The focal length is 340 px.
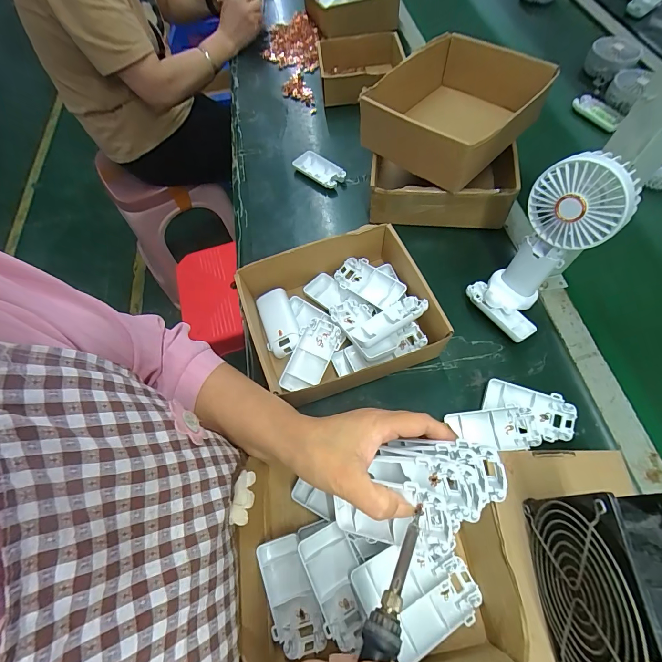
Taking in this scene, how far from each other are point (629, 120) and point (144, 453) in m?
0.474

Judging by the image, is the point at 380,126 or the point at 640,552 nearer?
the point at 640,552

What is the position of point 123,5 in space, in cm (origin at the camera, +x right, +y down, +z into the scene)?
(-40.2, -63.1, 66.6)

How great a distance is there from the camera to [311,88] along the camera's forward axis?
72.2 centimetres

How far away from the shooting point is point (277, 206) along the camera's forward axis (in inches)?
22.46

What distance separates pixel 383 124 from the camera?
47.3 cm

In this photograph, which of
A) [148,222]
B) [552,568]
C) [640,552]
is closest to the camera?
[640,552]

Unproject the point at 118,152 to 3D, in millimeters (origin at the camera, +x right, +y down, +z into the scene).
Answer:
(-557, -467, 900)

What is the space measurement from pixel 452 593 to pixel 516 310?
32.6cm

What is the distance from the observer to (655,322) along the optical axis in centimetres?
46.0

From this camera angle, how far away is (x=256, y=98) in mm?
745

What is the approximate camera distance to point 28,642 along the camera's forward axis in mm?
151

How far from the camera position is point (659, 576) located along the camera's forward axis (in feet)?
0.636

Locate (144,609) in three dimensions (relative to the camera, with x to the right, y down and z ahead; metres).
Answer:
(-0.105, 0.156, 0.193)

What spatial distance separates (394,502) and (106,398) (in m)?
0.207

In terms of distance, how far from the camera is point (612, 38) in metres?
0.661

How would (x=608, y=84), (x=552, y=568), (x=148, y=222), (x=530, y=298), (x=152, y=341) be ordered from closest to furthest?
(x=552, y=568) → (x=152, y=341) → (x=530, y=298) → (x=608, y=84) → (x=148, y=222)

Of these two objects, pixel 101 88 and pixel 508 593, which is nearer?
pixel 508 593

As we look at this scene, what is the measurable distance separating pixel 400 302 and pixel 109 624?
37.3 cm

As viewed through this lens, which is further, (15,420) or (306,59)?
(306,59)

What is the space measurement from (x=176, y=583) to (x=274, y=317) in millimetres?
315

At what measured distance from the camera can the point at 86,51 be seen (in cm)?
69.0

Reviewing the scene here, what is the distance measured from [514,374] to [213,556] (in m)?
0.372
